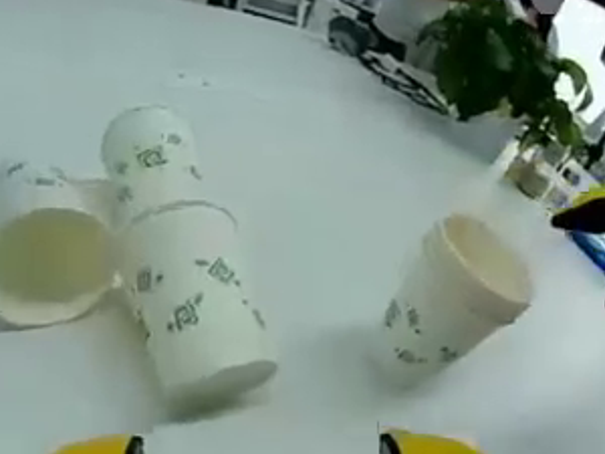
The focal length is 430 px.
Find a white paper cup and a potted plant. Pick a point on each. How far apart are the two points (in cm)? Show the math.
White paper cup: at (150, 144), depth ≈ 25.8 cm
Potted plant: at (495, 67), depth ≈ 63.3 cm
Offset across the image ≈ 54.3 cm
Depth offset = 63.3 - 25.8 = 37.5 cm
Distance = √(offset across the image² + depth offset²) = √(54.3² + 37.5²) = 66.0 cm
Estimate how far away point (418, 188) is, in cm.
51.8
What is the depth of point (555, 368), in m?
0.34
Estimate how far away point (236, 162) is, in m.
0.40
